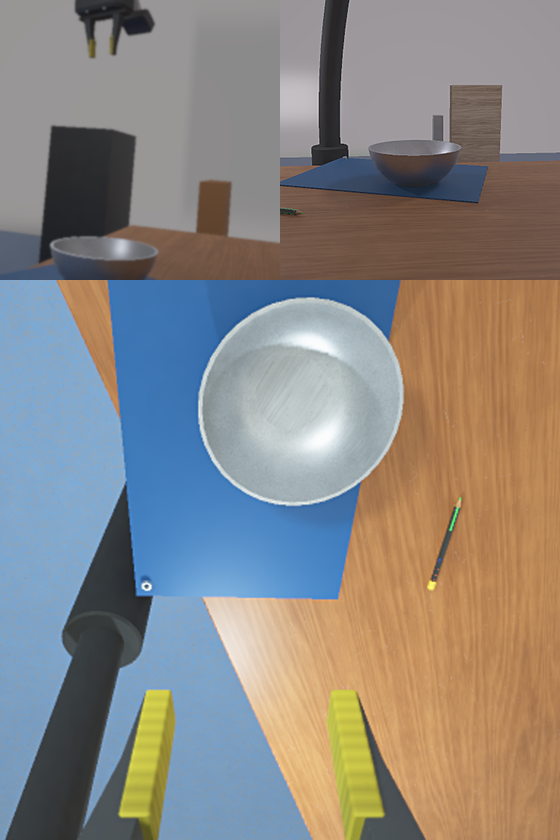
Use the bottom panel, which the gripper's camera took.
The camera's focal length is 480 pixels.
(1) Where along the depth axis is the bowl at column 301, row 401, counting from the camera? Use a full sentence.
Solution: The bowl at column 301, row 401 sits 0.422 m from the camera.
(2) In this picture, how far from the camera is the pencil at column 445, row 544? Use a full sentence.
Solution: In camera coordinates, the pencil at column 445, row 544 has a depth of 0.519 m.
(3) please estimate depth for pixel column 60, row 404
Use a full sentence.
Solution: The estimated depth of pixel column 60, row 404 from the camera is 1.209 m.
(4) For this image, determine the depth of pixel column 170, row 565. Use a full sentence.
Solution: From the lens, pixel column 170, row 565 is about 0.507 m away.
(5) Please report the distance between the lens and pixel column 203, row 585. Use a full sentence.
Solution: Pixel column 203, row 585 has a depth from the camera of 0.525 m.
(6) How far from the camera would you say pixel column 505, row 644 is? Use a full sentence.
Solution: In camera coordinates, pixel column 505, row 644 has a depth of 0.619 m.
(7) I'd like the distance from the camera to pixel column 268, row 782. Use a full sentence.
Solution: The range from the camera to pixel column 268, row 782 is 2.204 m.
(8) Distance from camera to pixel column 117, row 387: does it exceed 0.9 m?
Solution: no
